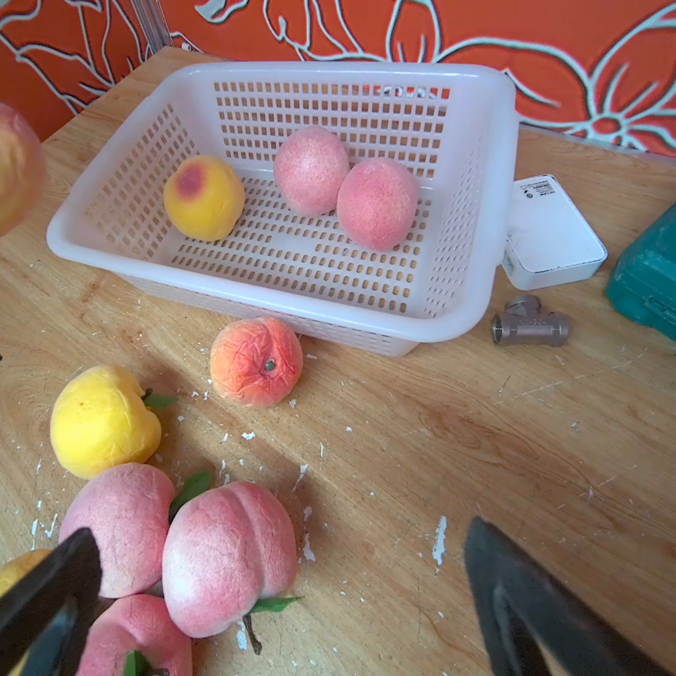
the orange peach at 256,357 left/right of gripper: left
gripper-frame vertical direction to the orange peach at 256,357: down
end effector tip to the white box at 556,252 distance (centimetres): 34
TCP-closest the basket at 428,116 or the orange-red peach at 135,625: orange-red peach
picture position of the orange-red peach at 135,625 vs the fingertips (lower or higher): lower
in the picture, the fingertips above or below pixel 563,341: below
